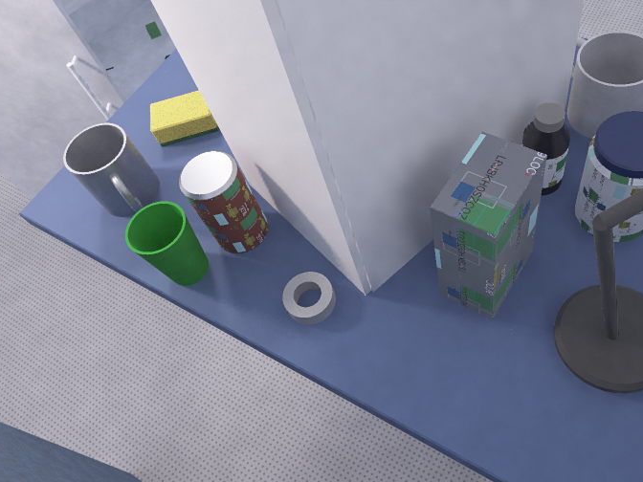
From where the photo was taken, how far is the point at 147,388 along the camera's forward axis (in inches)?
56.48

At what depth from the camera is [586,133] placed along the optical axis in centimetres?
71.0

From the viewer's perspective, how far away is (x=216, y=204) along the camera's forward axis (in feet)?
2.120

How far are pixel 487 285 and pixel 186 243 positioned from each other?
32.7cm

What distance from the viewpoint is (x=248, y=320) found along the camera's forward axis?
26.95 inches

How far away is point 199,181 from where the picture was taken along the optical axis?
2.123 feet

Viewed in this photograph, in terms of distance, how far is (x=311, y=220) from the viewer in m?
0.634

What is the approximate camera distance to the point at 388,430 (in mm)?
1255

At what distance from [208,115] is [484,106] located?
40.5 cm

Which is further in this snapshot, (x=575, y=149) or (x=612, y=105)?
(x=575, y=149)

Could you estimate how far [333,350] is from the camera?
0.642 metres

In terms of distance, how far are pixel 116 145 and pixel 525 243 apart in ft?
1.770

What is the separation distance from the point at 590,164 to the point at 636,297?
0.141 meters

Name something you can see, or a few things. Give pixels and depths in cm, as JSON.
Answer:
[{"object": "bottle", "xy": [549, 142], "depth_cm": 61.5}, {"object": "sponge", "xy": [181, 119], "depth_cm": 83.5}, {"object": "box", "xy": [487, 222], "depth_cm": 48.8}]

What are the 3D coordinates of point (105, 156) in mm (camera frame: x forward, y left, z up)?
(817, 288, 113)

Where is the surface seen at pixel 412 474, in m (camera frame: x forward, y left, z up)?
(1.198, -0.185, -0.474)
